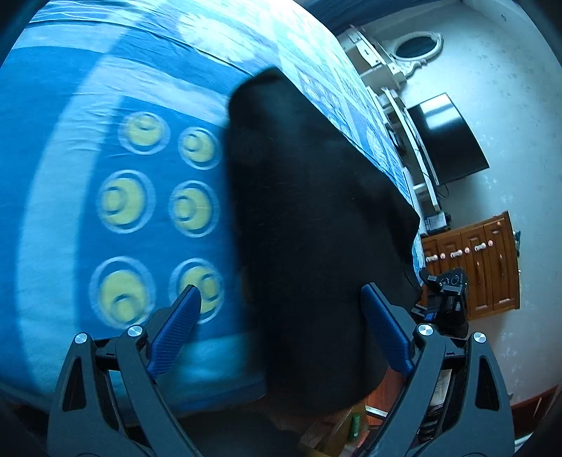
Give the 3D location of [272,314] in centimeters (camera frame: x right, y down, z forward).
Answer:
(-0.5, 4.6, 10.8)

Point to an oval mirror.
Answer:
(418, 45)

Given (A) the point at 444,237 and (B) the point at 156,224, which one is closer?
(B) the point at 156,224

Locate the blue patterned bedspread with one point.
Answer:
[71, 211]

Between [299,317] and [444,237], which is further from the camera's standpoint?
[444,237]

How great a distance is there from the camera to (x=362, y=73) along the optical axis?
1766 millimetres

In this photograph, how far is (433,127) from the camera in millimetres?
1450

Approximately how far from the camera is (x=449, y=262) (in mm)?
1130

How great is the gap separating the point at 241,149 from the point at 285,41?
1.474ft

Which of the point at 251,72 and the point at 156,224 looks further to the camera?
the point at 251,72

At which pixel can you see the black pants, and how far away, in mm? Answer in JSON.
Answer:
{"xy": [309, 211], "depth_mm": 122}

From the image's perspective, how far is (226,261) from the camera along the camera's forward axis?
5.04 inches

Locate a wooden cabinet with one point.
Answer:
[484, 264]

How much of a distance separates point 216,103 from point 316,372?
20.6cm

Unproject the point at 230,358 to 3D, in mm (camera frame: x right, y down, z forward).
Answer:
(-30, 78, 109)

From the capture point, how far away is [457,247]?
1.098 meters

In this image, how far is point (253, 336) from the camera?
0.126 metres

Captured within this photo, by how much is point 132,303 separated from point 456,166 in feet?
6.466

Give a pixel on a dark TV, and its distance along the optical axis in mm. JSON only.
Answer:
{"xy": [445, 141], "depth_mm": 1355}

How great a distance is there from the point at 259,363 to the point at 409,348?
0.098 metres

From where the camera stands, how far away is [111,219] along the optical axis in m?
0.081

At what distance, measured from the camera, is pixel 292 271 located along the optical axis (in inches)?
4.43
